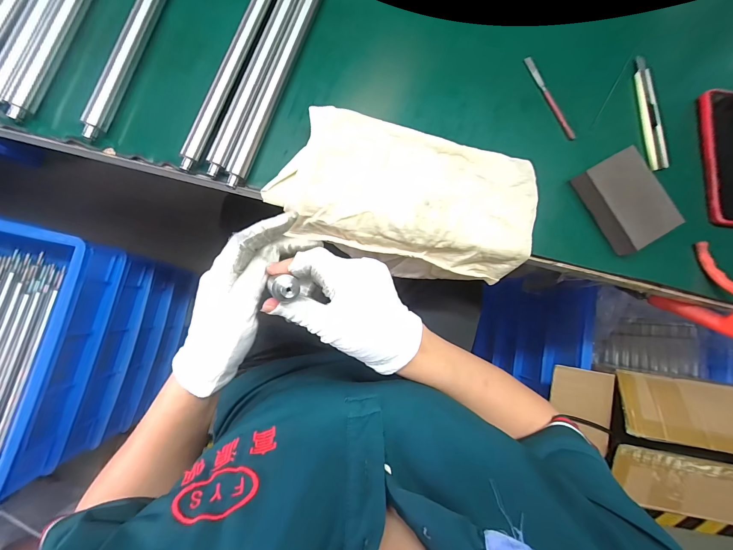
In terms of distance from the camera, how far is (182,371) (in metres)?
0.25

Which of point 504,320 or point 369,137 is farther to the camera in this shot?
point 504,320

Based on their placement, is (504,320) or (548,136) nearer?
(548,136)

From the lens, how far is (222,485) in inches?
7.69

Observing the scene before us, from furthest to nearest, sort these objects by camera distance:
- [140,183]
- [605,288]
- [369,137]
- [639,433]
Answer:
[140,183]
[605,288]
[639,433]
[369,137]

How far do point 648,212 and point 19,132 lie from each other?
604mm

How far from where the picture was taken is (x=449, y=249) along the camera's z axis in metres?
0.33

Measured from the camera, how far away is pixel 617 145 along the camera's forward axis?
352 millimetres

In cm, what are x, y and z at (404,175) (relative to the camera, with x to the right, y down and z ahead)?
(3.9, -10.0, 32.4)

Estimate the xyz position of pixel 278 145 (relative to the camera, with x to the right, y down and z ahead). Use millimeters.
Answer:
(-88, -130, 321)

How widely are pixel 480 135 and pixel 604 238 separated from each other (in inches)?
6.64

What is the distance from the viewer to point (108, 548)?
170 millimetres

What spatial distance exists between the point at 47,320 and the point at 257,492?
53.0 centimetres

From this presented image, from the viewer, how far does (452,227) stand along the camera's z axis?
0.32 m

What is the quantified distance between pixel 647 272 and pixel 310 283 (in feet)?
1.14

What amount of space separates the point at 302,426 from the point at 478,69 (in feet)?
1.28

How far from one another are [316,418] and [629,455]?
20.81 inches

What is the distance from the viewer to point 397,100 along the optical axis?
0.34m

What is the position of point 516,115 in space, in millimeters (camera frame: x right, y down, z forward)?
(163, -174, 351)

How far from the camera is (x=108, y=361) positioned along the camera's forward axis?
2.169 feet

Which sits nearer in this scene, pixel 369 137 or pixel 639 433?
pixel 369 137

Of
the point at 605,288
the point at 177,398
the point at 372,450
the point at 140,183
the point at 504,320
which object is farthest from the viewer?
the point at 140,183

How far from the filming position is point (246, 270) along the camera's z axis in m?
0.24
